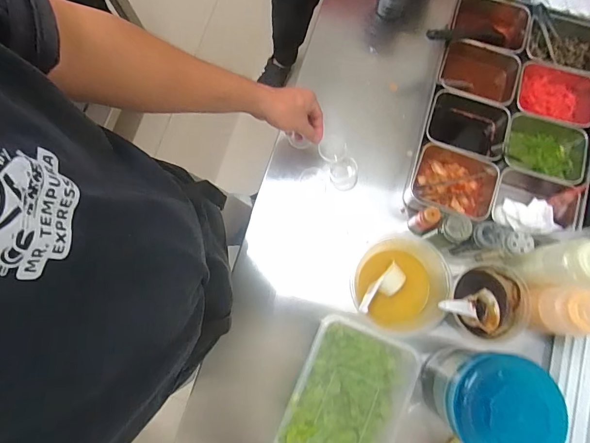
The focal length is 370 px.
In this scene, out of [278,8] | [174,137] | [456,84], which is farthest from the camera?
[174,137]

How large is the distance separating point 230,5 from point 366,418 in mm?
1743

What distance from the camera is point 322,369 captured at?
21.36 inches

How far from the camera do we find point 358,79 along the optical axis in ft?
3.62

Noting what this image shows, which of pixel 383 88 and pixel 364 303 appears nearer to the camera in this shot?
pixel 364 303

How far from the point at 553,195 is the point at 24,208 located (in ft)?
2.34

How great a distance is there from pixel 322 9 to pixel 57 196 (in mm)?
1107

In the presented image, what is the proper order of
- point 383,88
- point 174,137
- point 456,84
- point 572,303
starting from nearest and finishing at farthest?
point 572,303 → point 456,84 → point 383,88 → point 174,137

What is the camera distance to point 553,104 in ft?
2.18

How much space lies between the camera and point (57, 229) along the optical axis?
21.0 cm

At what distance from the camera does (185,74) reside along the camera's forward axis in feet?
1.44

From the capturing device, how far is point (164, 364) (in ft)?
1.03

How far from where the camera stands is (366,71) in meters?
1.08

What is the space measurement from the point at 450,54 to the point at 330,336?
534mm

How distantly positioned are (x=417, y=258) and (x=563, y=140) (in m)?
0.33

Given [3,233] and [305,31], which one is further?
[305,31]

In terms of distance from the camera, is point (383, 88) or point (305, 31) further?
point (305, 31)

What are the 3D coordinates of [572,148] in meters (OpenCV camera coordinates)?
(0.474, -0.125, 0.634)

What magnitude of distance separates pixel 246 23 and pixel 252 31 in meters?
0.04

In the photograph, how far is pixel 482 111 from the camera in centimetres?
64.4

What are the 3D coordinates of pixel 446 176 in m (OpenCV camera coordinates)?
(0.264, -0.078, 0.646)

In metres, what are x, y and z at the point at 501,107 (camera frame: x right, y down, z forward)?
(0.351, -0.194, 0.630)

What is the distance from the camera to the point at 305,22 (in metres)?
1.21
